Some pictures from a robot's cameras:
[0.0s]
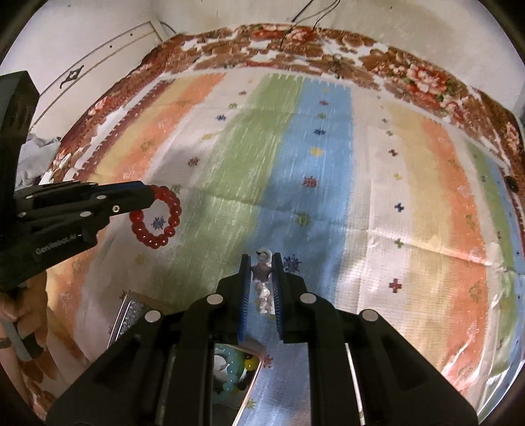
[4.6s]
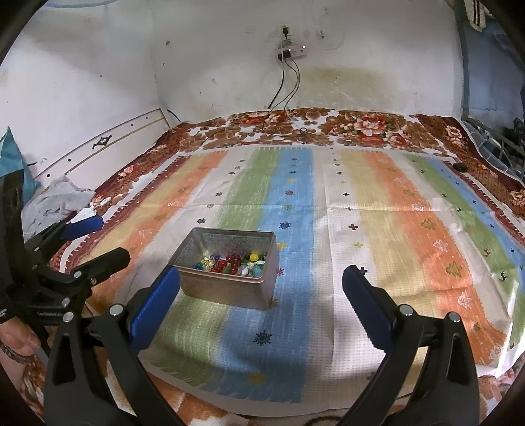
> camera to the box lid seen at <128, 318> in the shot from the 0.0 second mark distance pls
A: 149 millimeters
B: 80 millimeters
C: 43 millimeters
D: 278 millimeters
A
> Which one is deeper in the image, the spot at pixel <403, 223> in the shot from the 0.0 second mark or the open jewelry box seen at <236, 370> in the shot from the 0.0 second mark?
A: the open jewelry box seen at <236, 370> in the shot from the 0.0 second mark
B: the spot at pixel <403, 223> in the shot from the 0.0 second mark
B
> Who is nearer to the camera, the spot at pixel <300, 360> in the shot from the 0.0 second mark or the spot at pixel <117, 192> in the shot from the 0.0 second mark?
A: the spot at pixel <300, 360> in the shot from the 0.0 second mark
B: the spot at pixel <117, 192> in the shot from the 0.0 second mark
B
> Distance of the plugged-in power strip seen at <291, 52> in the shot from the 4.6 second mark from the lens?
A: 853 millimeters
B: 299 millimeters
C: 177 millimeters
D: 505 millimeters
A
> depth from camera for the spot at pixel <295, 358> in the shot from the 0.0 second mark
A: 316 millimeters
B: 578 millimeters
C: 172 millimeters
C
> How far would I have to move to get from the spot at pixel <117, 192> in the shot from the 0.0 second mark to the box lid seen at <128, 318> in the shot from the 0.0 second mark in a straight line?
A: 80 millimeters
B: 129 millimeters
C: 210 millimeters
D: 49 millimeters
B
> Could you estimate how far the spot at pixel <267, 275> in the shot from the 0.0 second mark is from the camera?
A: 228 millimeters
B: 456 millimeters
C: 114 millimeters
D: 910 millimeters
C
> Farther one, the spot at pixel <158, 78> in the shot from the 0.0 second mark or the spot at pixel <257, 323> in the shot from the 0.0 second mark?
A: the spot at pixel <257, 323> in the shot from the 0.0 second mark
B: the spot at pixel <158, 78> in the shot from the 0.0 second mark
B
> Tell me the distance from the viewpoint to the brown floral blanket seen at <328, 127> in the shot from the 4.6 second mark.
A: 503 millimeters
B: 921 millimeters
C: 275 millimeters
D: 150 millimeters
B
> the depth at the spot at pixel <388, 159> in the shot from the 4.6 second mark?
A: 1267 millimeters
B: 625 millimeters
B
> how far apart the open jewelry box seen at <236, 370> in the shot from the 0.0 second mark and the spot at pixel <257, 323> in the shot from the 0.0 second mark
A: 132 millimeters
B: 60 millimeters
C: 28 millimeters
B
